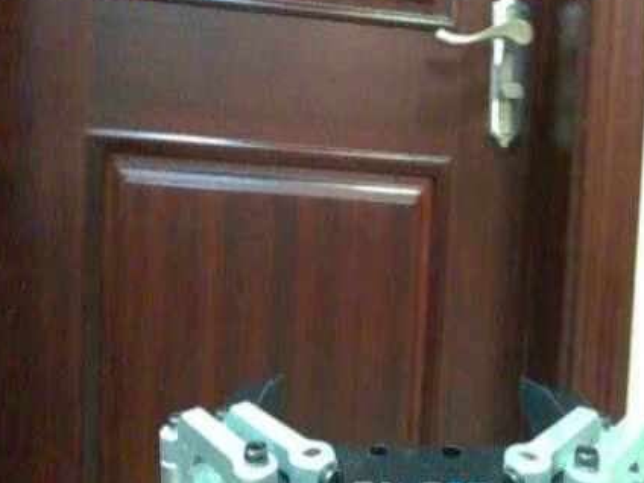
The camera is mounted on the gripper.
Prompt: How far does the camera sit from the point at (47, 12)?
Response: The camera is 61 cm from the point at (47, 12).

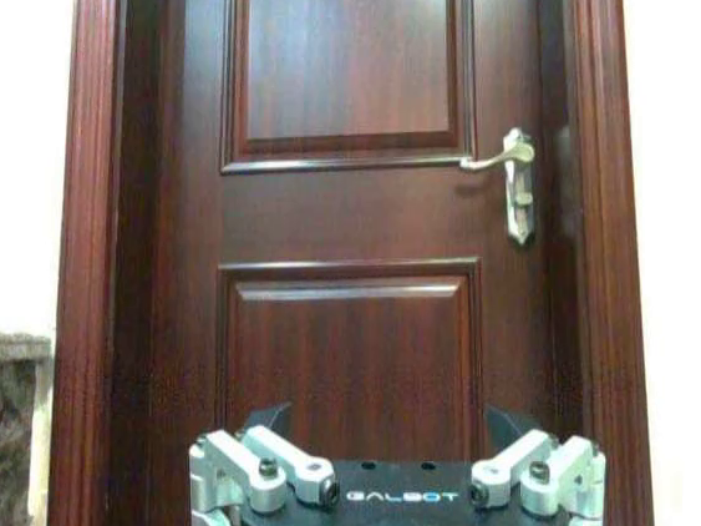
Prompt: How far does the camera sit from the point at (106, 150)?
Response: The camera is 63 cm from the point at (106, 150).

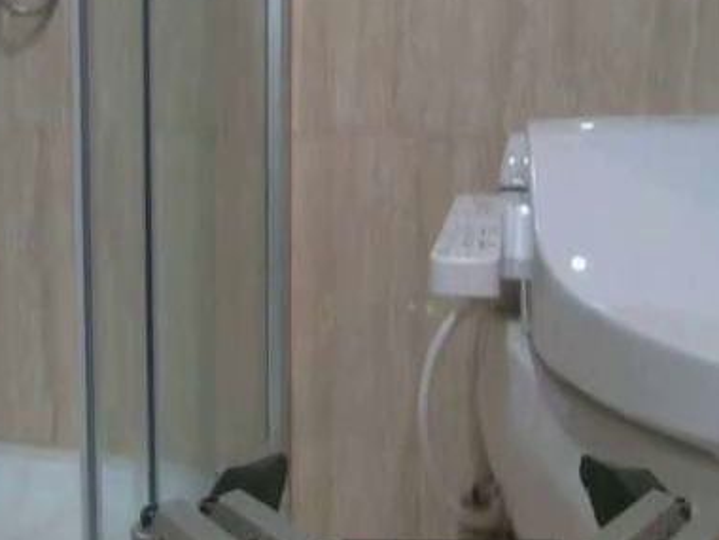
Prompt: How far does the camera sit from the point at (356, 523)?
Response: The camera is 108 cm from the point at (356, 523).

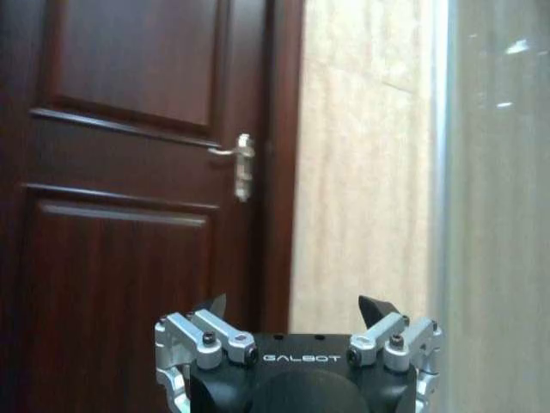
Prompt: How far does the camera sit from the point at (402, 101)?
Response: The camera is 90 cm from the point at (402, 101).

